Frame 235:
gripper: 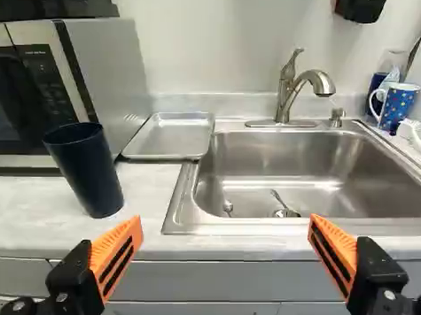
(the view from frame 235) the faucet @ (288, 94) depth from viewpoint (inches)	26.6
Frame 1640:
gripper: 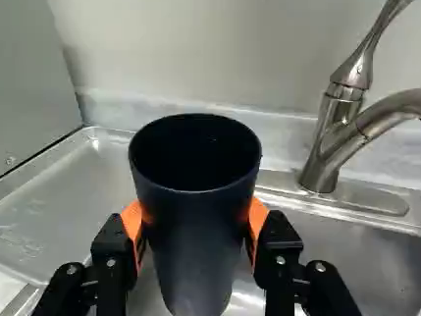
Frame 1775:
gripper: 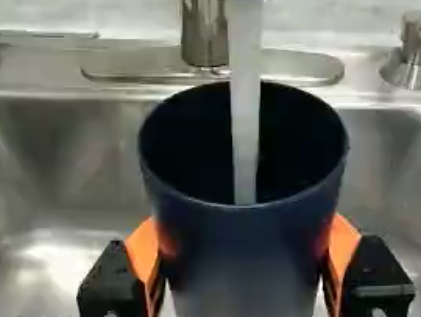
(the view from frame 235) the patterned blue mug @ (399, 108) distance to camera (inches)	25.6
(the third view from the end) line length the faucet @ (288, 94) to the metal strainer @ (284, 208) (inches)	15.0
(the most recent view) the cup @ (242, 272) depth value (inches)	5.0
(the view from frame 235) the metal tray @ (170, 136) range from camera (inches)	28.6
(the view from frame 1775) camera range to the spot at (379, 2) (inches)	15.1
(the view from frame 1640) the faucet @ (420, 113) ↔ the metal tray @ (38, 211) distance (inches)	18.0
